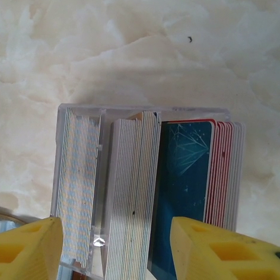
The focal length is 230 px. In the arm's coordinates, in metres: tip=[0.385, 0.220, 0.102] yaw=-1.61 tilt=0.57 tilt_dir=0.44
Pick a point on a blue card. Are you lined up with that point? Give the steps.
Blue card: pixel (186, 174)
Spot straight below the gripper: (129, 213)
Gap right in the image: about 0.027 m
Gap up in the image: about 0.019 m
Image right, in the arm's axes = (cos(yaw), sin(yaw)) = (cos(-1.61), sin(-1.61)) = (-0.039, -0.999)
Image up, in the arm's axes = (-sin(yaw), cos(yaw)) = (0.999, -0.039)
Move = gap right * image right + gap up * image up = 0.027 * (-0.039, -0.999) + 0.019 * (0.999, -0.039) = (0.018, -0.028) m
Target = tip + move = (0.385, 0.220) + (0.018, -0.028) = (0.403, 0.192) m
Length of the move = sqrt(0.018^2 + (-0.028)^2) = 0.033 m
Lined up (within 0.02 m)? 0.033 >= 0.02, so no
